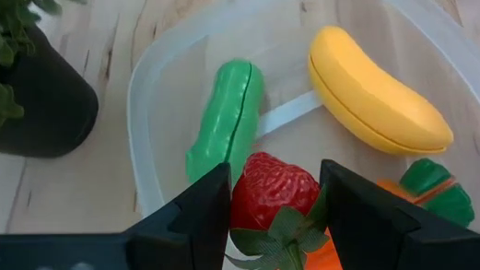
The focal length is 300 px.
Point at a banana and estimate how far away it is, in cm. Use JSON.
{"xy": [382, 111], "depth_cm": 14.9}
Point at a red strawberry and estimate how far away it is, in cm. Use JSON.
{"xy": [275, 185], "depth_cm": 9.7}
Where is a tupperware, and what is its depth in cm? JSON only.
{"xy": [259, 27], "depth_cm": 22.8}
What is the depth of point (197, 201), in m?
0.07
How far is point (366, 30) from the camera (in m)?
0.21
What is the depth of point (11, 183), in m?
0.22
